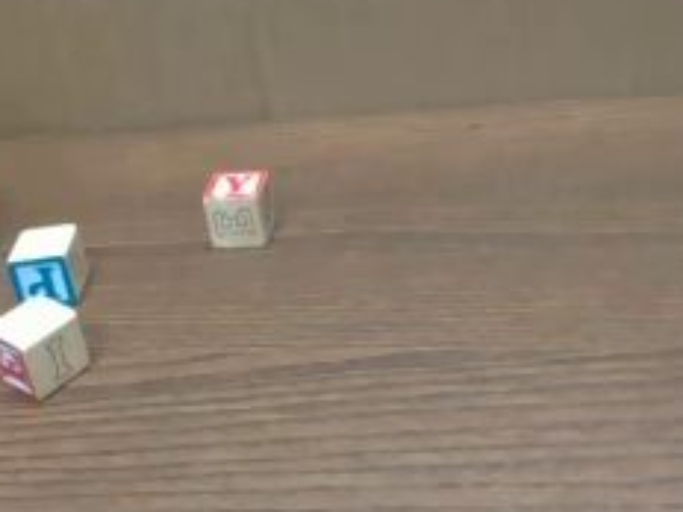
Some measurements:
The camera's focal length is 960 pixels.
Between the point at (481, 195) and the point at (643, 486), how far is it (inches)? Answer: 8.6
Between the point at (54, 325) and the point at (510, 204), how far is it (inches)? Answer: 9.6
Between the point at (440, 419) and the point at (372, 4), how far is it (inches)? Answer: 12.4
